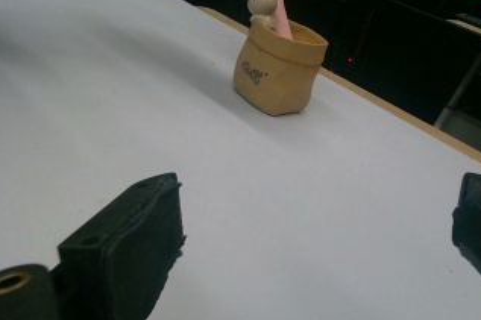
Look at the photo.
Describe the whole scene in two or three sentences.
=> A pale tabletop fills most of the view, with a tan, bag-shaped container standing near its far edge and something pink sticking out of the top. Two dark gripper fingers reach in from the left and right sides. Beyond the table's light brown edge the background is mostly dark, with a small red light.
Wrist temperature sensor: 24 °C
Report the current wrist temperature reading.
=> 24 °C
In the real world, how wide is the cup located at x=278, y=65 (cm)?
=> About 7.6 cm
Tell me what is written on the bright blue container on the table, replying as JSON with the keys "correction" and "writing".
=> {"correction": "The container is tan, not bright blue.", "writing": "Dark lettering that is too blurry to read"}
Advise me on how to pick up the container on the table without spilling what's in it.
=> Grip its sides gently and keep it upright.
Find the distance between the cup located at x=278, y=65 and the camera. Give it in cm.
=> About 30.0 cm
